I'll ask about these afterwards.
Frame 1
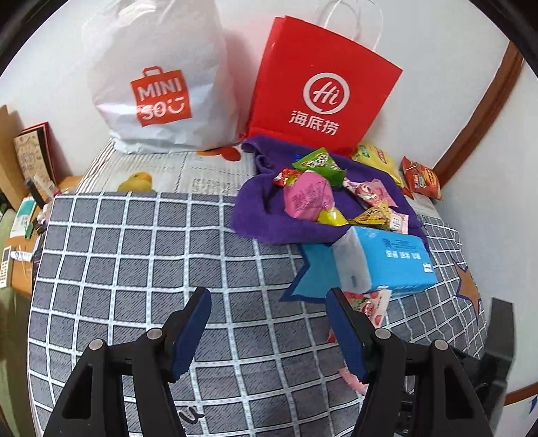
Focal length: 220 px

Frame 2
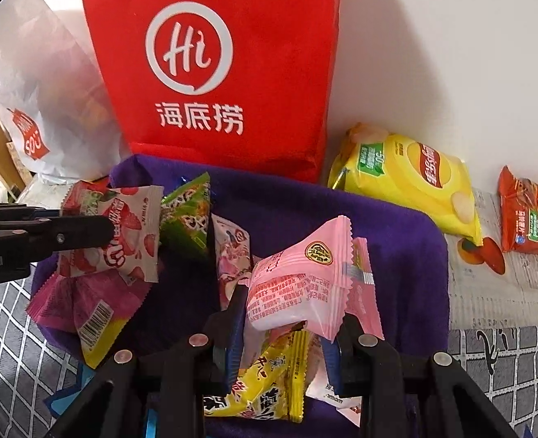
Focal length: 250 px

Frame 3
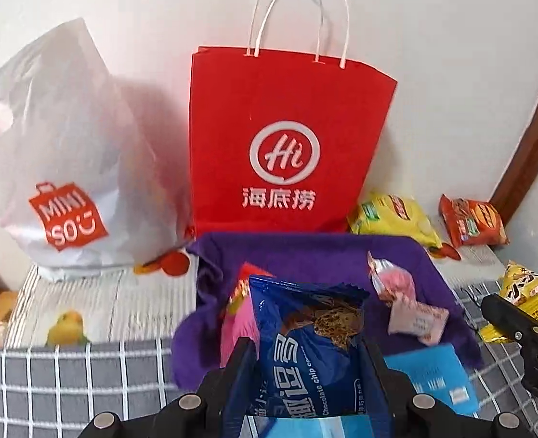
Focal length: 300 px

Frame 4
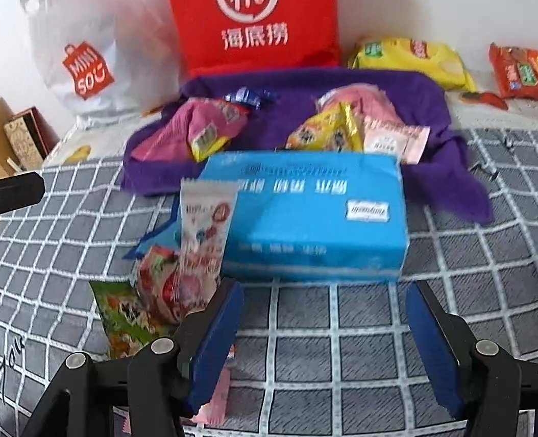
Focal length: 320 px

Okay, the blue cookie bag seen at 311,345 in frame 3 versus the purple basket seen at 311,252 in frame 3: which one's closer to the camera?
blue cookie bag
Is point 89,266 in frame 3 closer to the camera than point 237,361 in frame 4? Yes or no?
No
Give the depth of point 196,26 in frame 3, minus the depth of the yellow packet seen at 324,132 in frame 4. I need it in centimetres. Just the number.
5.6
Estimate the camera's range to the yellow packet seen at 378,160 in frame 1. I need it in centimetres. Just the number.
47.7
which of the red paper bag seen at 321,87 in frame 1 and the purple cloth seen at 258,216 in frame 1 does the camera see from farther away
red paper bag
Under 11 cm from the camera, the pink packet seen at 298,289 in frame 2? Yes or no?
Yes
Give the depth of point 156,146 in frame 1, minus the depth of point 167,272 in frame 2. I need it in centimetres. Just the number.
12.5
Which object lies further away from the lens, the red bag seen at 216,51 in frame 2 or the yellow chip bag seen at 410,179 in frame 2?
yellow chip bag
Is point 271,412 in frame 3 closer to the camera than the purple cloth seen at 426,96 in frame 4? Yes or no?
Yes
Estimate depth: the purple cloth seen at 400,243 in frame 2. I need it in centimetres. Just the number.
19.8
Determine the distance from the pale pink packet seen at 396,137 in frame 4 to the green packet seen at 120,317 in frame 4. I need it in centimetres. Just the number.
27.4
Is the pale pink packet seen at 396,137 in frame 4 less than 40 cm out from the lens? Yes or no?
Yes
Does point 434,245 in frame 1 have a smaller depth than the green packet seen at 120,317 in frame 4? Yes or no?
No
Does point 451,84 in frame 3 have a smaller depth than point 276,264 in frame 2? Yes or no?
No
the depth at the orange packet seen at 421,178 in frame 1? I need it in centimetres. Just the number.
53.8
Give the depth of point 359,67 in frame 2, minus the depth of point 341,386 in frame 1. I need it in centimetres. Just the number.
5.8
